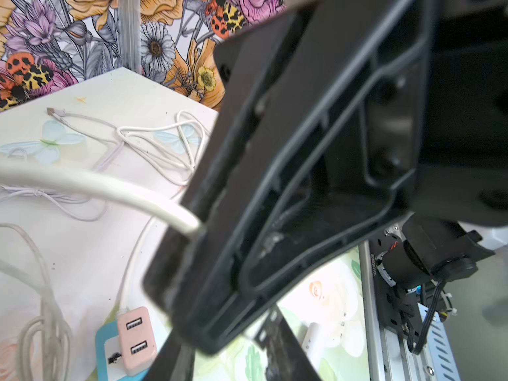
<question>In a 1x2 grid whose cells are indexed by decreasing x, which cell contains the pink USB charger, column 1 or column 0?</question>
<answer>Column 1</answer>
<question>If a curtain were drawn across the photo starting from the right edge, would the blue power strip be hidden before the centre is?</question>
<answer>No</answer>
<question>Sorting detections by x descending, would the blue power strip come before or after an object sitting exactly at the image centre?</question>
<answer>After</answer>
